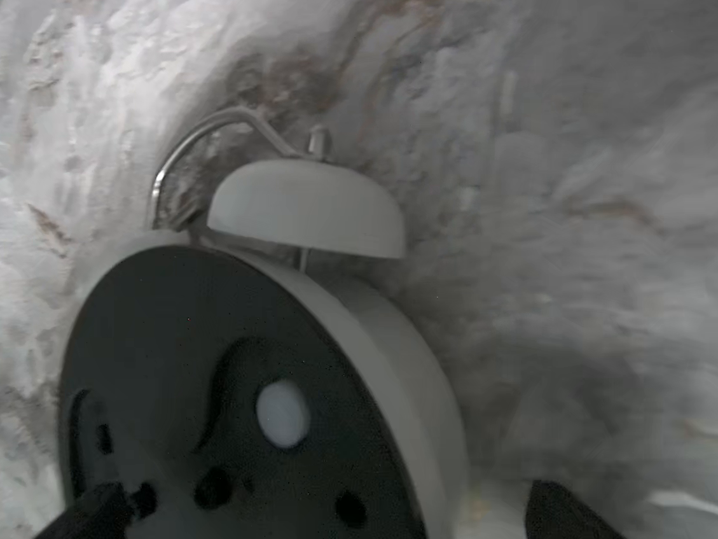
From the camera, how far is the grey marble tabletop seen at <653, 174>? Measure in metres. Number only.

0.097

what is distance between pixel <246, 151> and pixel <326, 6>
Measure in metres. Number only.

0.052

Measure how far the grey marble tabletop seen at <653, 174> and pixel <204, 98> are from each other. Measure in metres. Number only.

0.147

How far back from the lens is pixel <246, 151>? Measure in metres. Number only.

0.153

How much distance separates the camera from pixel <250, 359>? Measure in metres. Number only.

0.089

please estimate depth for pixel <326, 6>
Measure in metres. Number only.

0.134

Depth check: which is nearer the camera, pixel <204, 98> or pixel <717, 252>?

pixel <717, 252>

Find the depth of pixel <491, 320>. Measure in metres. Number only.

0.114

